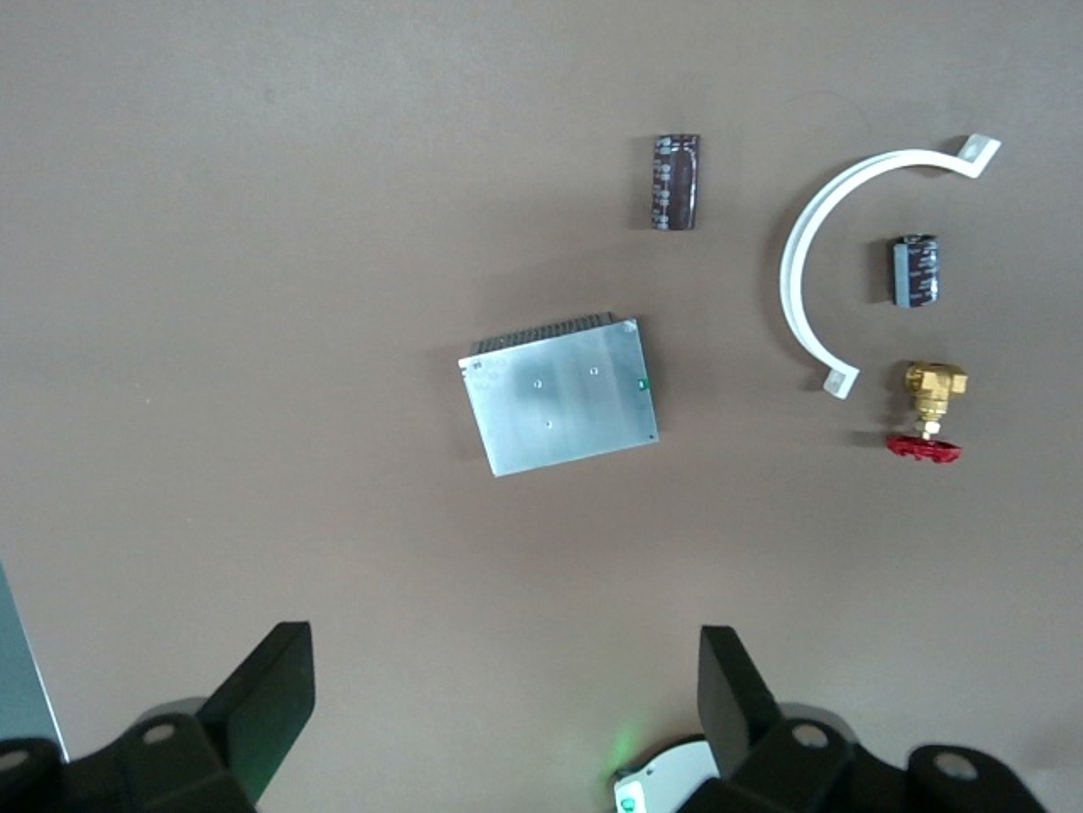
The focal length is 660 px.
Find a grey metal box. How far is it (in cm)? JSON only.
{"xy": [559, 393], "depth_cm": 48.2}
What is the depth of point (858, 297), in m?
0.49
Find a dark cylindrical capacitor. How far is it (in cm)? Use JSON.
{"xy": [679, 148], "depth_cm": 43.4}
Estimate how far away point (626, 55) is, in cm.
43.2
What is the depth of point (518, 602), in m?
0.60
